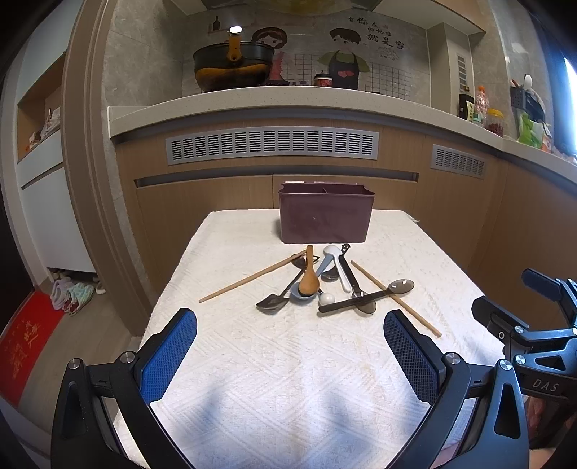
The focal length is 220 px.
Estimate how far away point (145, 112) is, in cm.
43.6
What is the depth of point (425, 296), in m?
0.299
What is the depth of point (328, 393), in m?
0.184
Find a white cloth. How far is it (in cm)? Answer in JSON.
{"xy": [293, 388], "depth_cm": 19.0}
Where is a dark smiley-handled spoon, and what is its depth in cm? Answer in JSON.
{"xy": [403, 285], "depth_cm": 31.1}
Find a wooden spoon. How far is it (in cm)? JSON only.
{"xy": [309, 284], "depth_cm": 31.7}
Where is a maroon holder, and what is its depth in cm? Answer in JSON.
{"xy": [317, 212], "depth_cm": 41.1}
